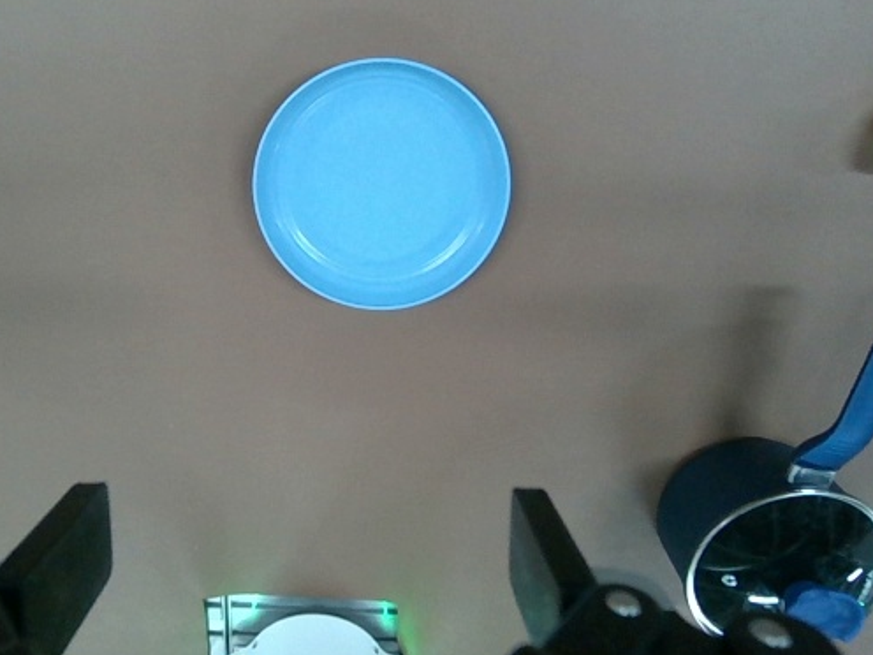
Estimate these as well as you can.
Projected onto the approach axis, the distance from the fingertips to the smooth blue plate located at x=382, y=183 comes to 0.39 m.
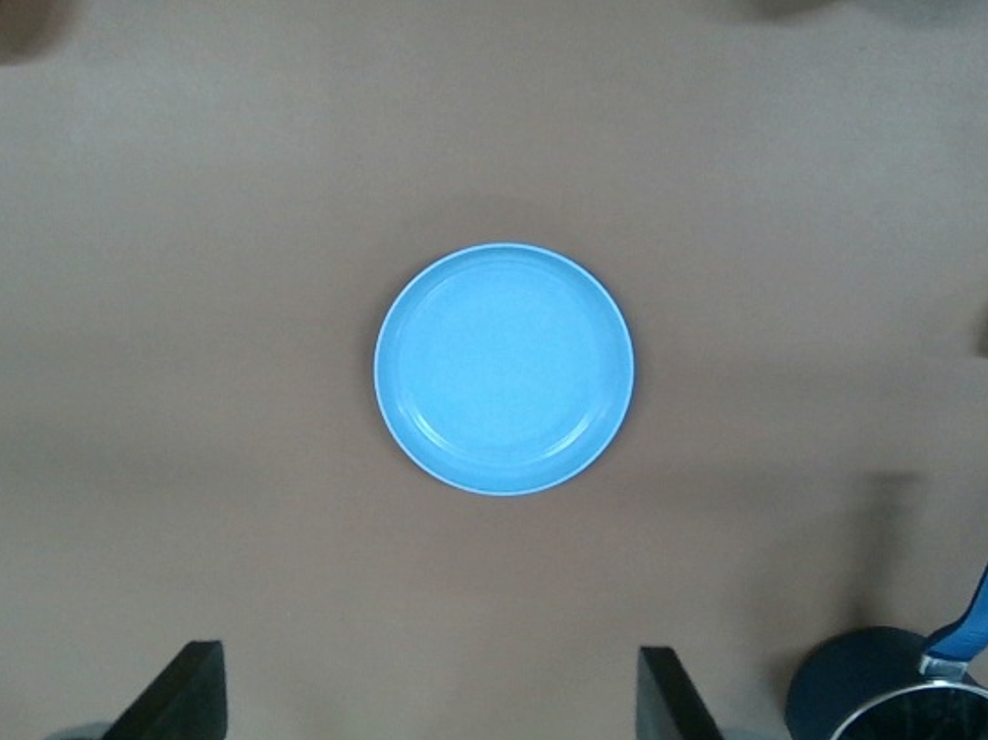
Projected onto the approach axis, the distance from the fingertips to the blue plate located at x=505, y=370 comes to 0.40 m.
